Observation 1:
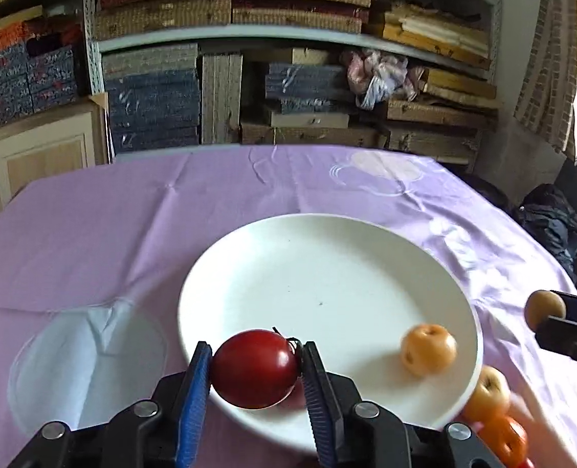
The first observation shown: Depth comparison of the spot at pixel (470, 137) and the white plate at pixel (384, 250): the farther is the spot at pixel (470, 137).
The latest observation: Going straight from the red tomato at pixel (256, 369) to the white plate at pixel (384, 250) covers 26.3 cm.
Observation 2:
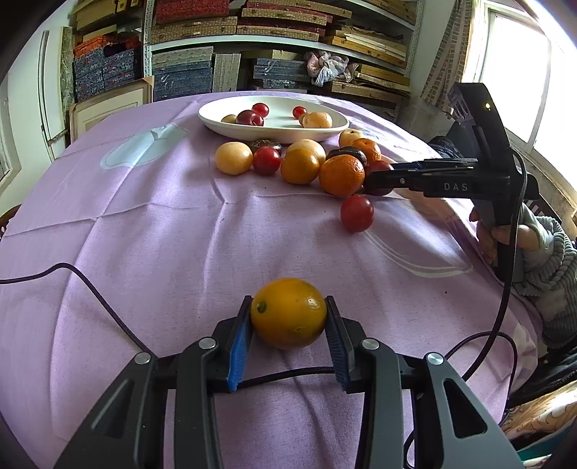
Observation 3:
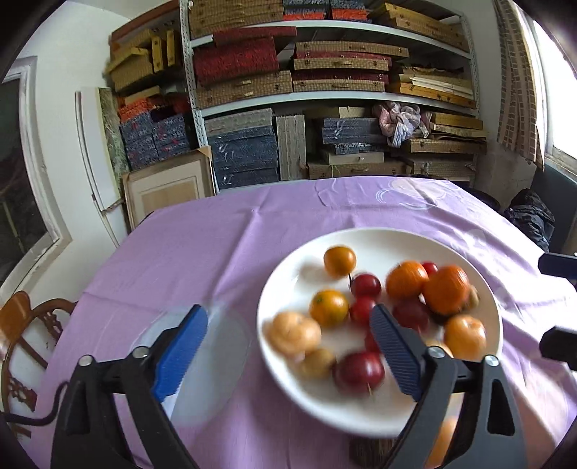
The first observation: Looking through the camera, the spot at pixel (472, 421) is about 17.8 cm away.
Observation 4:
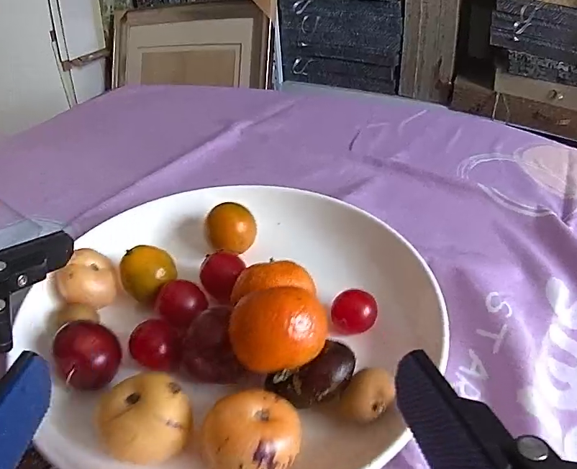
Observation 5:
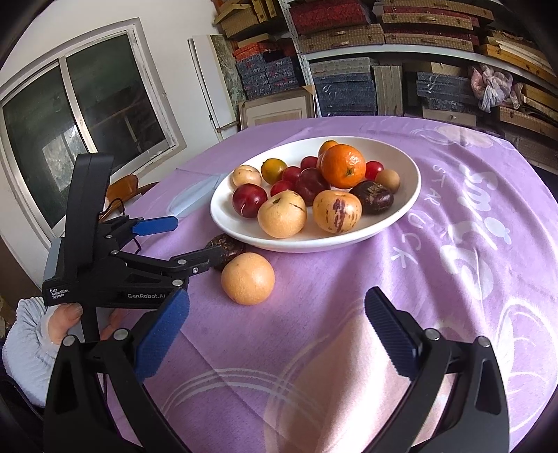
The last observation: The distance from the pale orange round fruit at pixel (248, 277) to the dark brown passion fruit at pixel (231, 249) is 5.2 cm.
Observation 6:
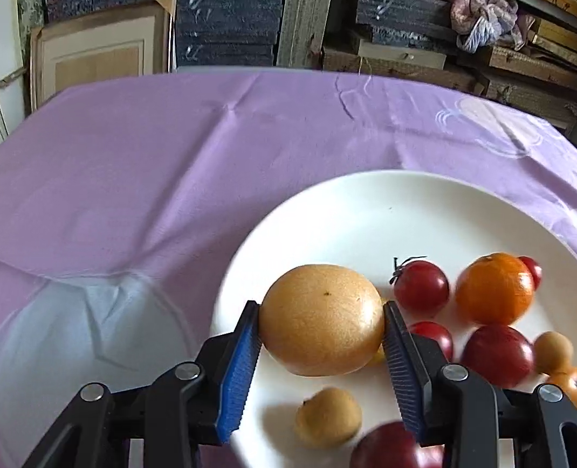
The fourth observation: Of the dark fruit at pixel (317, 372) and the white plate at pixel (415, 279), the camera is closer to the dark fruit.
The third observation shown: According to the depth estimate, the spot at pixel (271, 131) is 113.6 cm from the camera.
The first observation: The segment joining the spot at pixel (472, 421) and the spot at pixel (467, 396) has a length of 3.2 cm.
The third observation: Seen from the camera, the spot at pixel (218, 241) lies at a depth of 39.0 cm.
